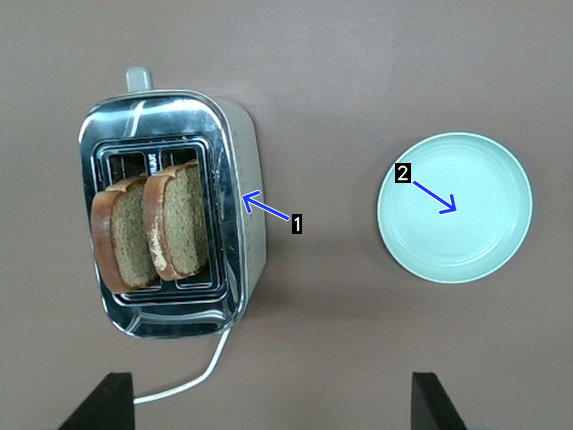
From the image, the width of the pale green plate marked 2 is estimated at 8 inches.
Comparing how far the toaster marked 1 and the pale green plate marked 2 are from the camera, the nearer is the toaster.
